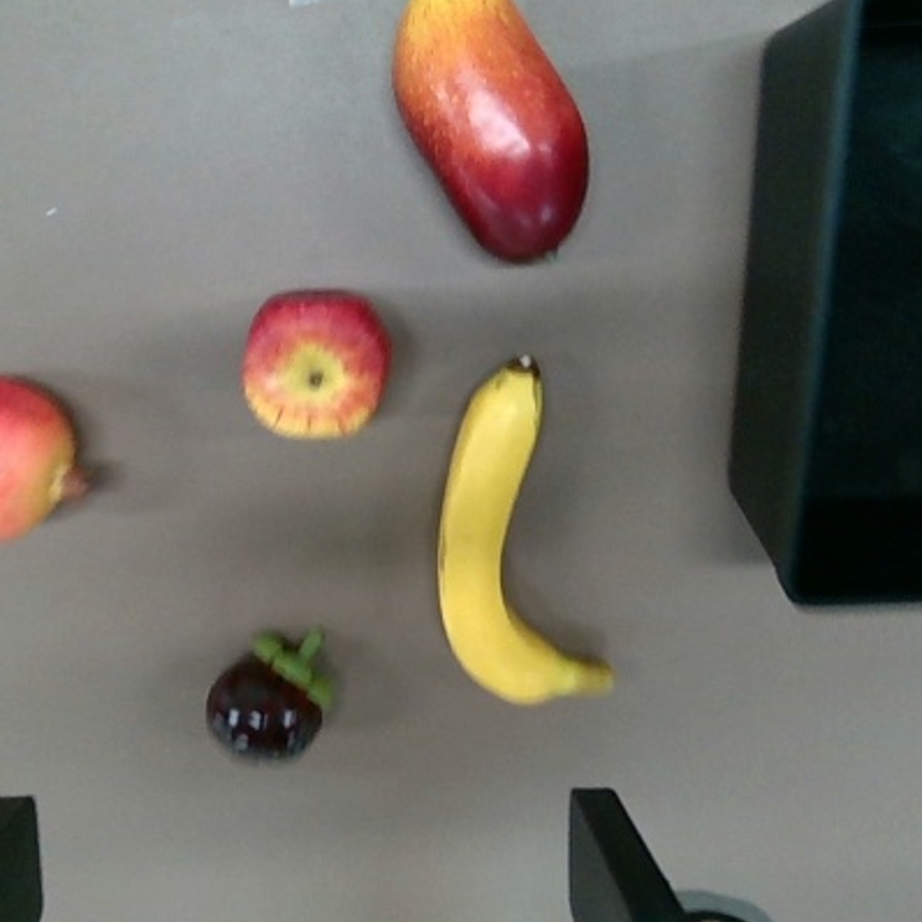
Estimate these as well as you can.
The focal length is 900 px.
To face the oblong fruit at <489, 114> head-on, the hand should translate 59 millimeters right and 187 millimeters up.
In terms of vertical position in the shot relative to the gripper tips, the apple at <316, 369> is further up.
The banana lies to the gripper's right.
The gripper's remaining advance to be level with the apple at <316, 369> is 230 millimeters.
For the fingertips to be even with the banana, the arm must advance 290 millimeters.
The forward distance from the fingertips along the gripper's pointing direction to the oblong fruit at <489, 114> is 209 millimeters.
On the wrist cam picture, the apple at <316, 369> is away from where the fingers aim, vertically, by 87 millimeters up.
